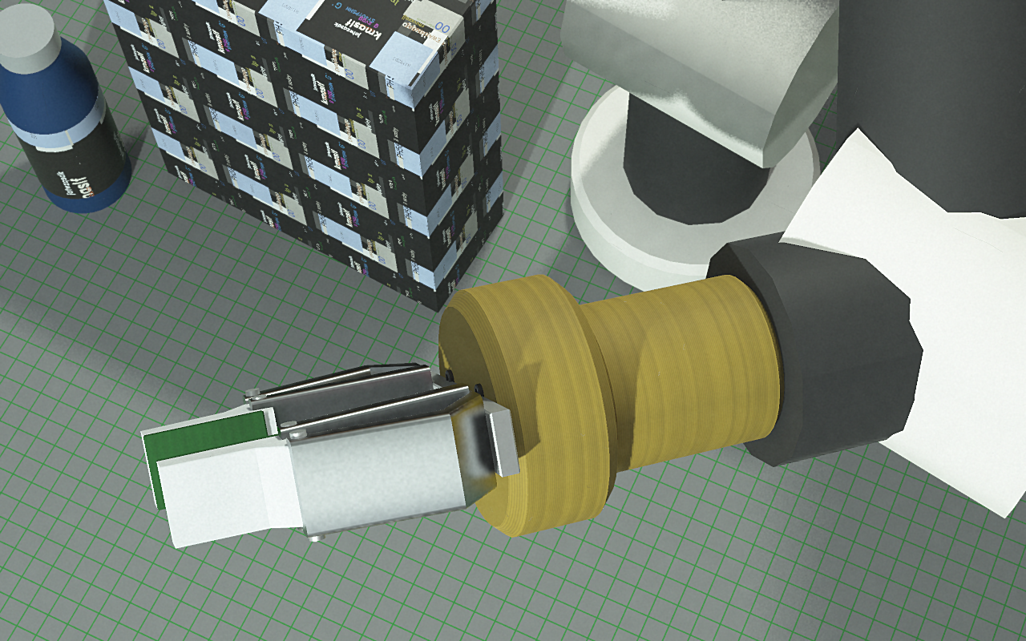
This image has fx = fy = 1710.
How long would a straight line from the point at (297, 465) to the bottle located at (59, 113) be in cm? A rough figure will do.
Somewhere around 40 centimetres.

The point at (962, 356) vs the bottle located at (59, 113): is the first one nearer the camera? Write 1 for yes and 0 for no.
1

Please tell me the depth of the point at (617, 94) as seen from the camera. (in cm) A rough figure will do.
Looks like 87 centimetres.

